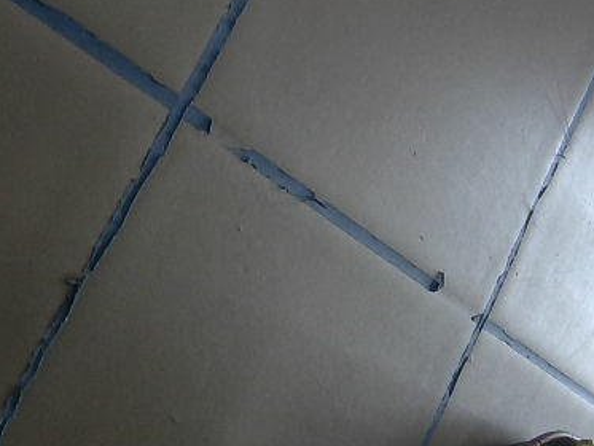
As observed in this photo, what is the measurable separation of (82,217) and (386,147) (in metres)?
0.236

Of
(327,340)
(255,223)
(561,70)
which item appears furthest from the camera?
(561,70)

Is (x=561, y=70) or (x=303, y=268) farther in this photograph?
(x=561, y=70)

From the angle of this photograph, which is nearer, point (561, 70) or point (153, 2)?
point (153, 2)

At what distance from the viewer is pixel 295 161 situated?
47.5 centimetres

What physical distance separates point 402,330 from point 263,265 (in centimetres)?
17.2

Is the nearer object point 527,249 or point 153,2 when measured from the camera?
point 153,2

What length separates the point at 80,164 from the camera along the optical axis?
14.78 inches

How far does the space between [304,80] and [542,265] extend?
38.1 cm

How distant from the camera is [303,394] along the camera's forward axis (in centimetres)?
53.7

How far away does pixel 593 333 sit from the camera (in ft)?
2.801

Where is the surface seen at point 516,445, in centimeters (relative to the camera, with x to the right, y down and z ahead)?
(22.1, 22.3, 75.5)

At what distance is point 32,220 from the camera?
365 mm

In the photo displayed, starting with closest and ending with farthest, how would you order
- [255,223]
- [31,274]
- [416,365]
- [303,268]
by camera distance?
[31,274] → [255,223] → [303,268] → [416,365]

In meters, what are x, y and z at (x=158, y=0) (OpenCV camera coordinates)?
(-0.072, -0.116, 0.381)

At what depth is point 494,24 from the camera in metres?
0.583

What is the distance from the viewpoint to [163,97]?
1.305 feet

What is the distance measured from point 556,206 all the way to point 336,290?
0.988 ft

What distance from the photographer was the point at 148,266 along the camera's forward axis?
0.419 metres

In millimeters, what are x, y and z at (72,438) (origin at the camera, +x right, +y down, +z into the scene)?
(-124, 119, 413)

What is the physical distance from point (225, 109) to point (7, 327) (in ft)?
0.547

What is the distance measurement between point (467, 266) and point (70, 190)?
0.378m

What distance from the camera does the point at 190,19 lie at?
1.304 feet
